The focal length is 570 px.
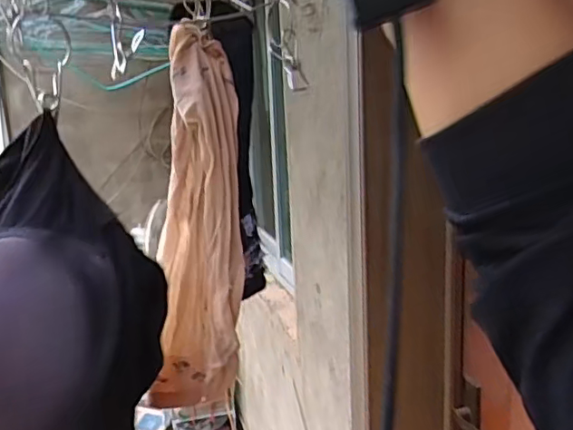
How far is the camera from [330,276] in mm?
1244

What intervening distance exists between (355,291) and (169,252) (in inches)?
26.81

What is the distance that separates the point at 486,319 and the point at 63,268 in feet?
0.68

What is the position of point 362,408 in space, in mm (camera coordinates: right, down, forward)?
(149, 381, 1119)

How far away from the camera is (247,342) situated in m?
2.37

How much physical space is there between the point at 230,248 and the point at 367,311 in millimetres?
660

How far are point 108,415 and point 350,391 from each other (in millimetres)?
941

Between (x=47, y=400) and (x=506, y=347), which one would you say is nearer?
(x=506, y=347)

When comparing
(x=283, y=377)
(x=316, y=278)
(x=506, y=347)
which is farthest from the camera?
(x=283, y=377)

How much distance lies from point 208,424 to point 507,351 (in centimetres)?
257.3

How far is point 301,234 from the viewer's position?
144.5cm

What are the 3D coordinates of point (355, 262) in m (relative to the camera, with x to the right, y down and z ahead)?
(0.129, 0.089, 1.060)

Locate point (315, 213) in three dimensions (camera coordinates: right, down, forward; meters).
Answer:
(0.066, -0.003, 1.312)

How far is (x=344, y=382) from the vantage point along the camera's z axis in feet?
3.99

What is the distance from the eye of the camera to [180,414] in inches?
102.52

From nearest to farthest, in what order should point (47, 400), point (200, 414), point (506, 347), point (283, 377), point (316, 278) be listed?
point (506, 347) < point (47, 400) < point (316, 278) < point (283, 377) < point (200, 414)

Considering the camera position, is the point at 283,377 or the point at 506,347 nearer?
the point at 506,347

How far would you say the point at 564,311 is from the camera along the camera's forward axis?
0.690ft

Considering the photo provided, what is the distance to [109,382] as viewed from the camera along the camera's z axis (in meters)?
0.29

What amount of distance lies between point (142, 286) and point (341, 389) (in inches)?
39.28

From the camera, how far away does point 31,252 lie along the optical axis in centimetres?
29.2

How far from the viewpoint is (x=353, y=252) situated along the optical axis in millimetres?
1067

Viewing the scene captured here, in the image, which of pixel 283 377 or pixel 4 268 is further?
pixel 283 377
